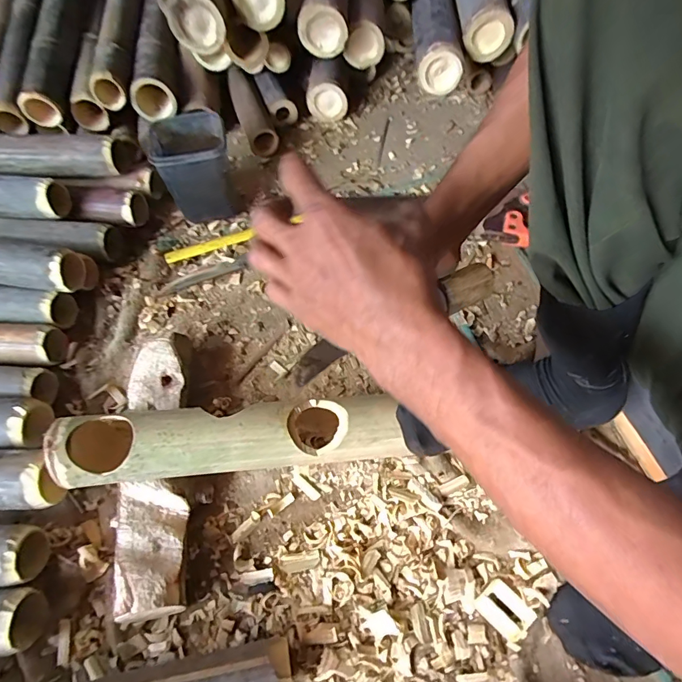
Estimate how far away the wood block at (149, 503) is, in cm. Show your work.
Edges: (166, 335), (144, 621)
Real size ~ 34.2 cm
Size in the image = sqrt((166 - 144)**2 + (621 - 335)**2) = 287 px
Focal length ~ 440 px
Distance = focal length * real size / size in the image = 440 * 34.2 / 287 = 52.4 cm
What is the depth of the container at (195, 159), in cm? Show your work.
Edges: (180, 113), (204, 223)
Real size ~ 18.0 cm
Size in the image = sqrt((204 - 180)**2 + (223 - 113)**2) = 113 px
Distance = focal length * real size / size in the image = 440 * 18.0 / 113 = 70.1 cm
